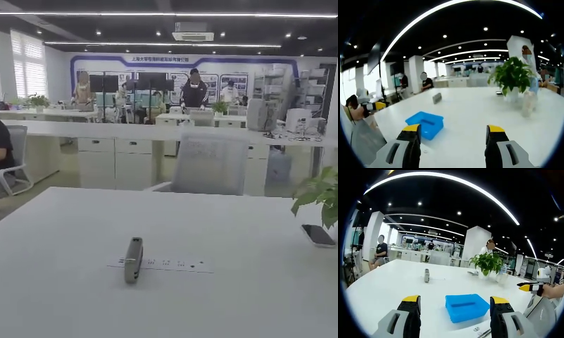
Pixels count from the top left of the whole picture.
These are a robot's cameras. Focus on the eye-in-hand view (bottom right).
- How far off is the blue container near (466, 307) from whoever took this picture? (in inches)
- 11.7 in
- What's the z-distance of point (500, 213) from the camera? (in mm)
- 1892 mm
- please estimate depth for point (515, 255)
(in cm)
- 159.9 cm
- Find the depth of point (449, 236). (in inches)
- 200.3 in
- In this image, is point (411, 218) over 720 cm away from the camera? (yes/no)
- no
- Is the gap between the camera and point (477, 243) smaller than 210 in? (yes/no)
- yes
